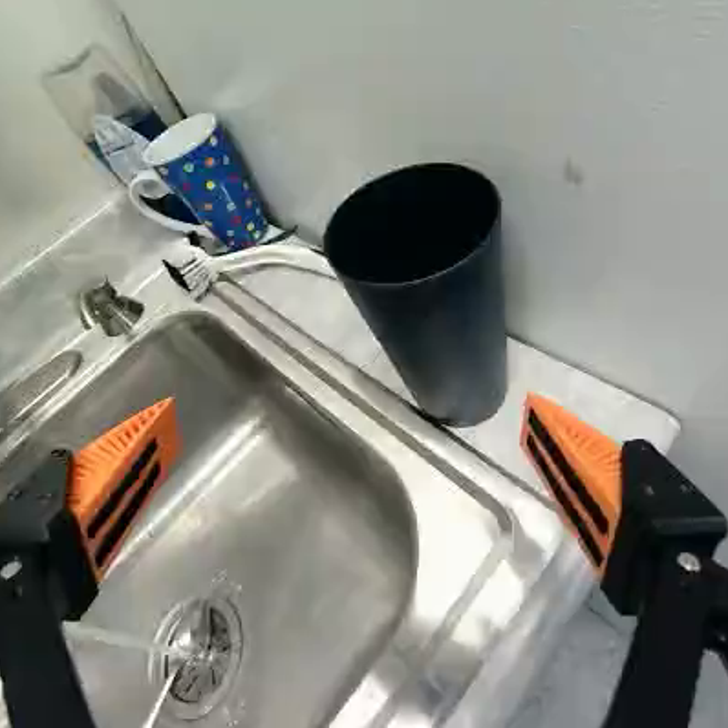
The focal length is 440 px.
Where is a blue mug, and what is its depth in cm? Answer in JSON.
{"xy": [192, 160], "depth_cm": 43.7}
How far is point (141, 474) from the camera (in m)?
0.15
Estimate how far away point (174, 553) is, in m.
0.54
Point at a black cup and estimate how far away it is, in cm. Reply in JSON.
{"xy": [412, 242], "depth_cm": 25.9}
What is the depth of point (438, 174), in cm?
23.0
